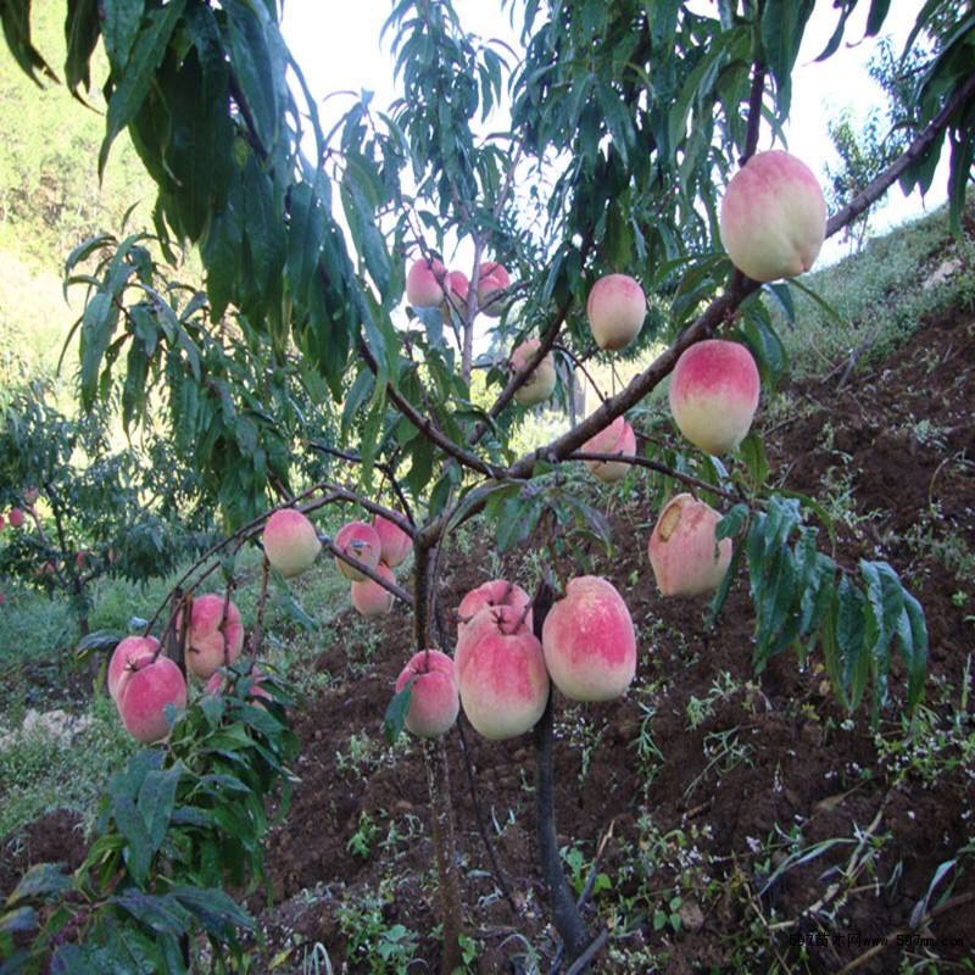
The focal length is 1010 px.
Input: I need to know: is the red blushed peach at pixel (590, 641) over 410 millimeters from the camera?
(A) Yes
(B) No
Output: (A) Yes
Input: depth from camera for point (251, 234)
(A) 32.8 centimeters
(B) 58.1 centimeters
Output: (B) 58.1 centimeters
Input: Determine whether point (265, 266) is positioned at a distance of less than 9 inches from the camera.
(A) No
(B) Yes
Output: (A) No
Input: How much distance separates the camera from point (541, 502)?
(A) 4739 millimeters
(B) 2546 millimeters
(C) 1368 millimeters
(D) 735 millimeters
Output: (D) 735 millimeters
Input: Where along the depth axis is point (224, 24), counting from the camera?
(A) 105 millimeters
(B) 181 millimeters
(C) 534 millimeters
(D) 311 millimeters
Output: (C) 534 millimeters
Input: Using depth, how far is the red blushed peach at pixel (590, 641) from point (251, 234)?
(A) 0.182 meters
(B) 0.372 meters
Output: (B) 0.372 meters
